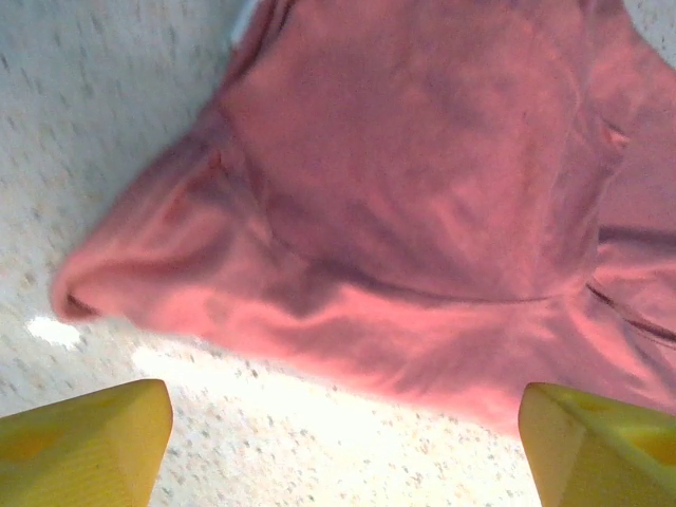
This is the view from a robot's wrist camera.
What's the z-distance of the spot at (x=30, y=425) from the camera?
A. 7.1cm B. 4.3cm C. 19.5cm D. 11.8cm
A

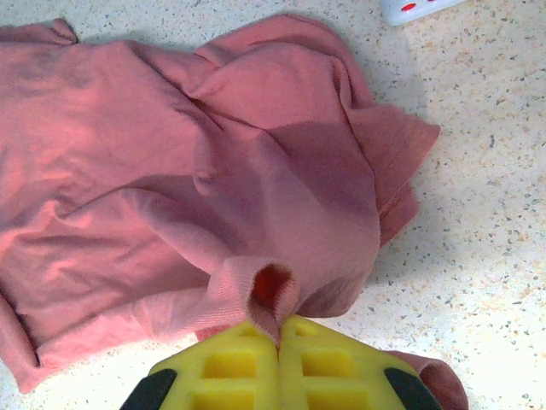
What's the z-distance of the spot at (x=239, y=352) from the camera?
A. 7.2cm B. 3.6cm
A

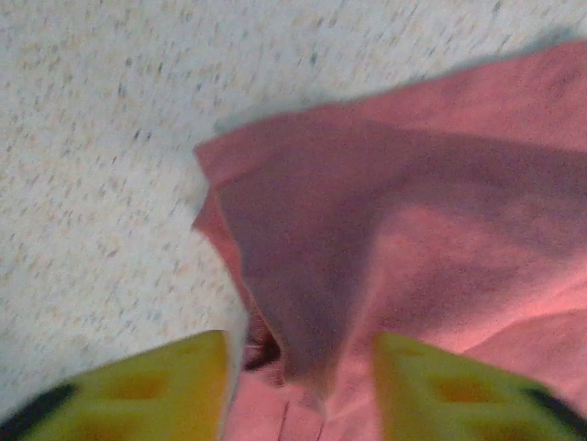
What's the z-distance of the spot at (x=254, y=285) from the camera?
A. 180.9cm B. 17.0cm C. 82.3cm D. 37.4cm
B

